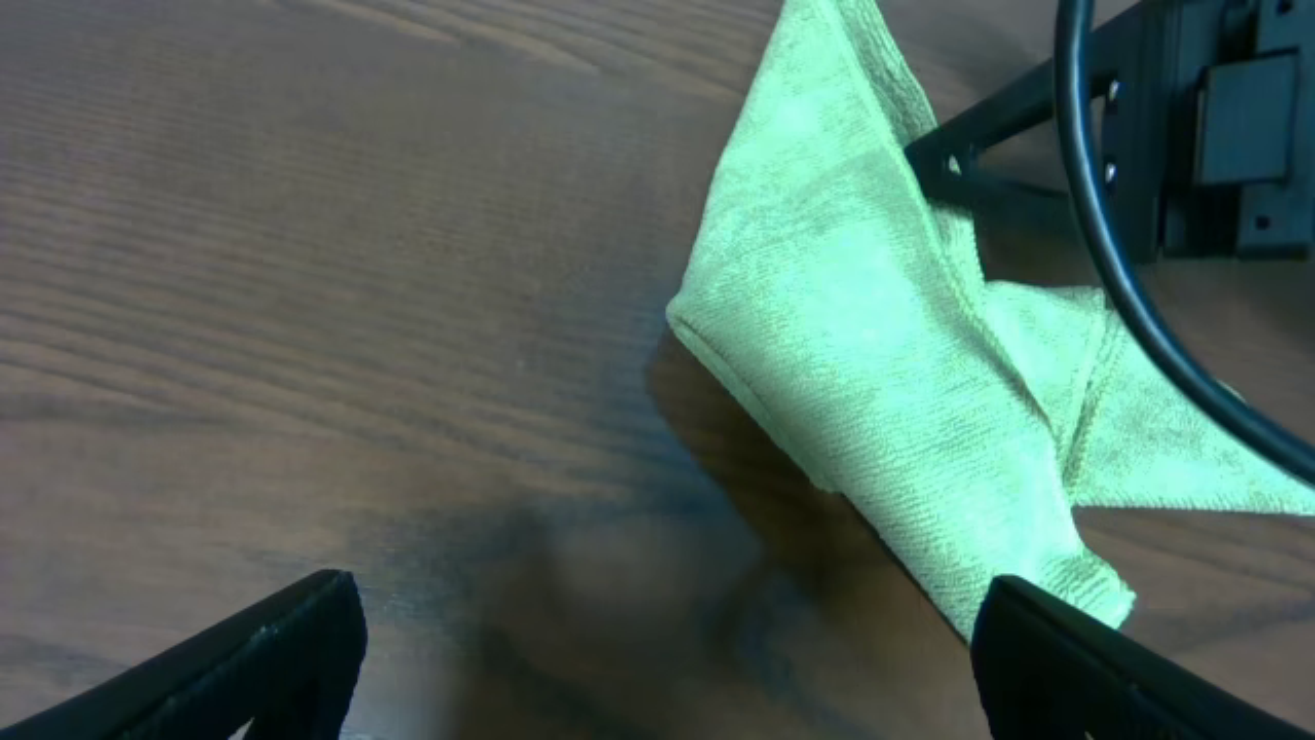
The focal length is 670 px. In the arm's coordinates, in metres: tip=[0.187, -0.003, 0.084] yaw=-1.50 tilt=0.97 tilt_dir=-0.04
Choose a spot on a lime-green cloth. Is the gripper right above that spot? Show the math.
Lime-green cloth: at (960, 397)
Going straight down, the gripper lands at: (600, 668)
Gap right in the picture ≈ 0.089 m
Gap up in the picture ≈ 0.064 m
Picture right, in the arm's axes = (cos(yaw), sin(yaw)) = (cos(-1.50), sin(-1.50)) = (0.071, -0.997)
Picture up, in the arm's axes = (-sin(yaw), cos(yaw)) = (0.997, 0.071)
Move = gap right × picture right + gap up × picture up = 0.089 × (0.071, -0.997) + 0.064 × (0.997, 0.071) = (0.070, -0.084) m
Goal = tip + move = (0.187, -0.003) + (0.070, -0.084) = (0.257, -0.087) m
Distance to move = √(0.070² + (-0.084)²) = 0.109 m
Lined up (within 0.02 m)? 0.109 ≥ 0.02, so no
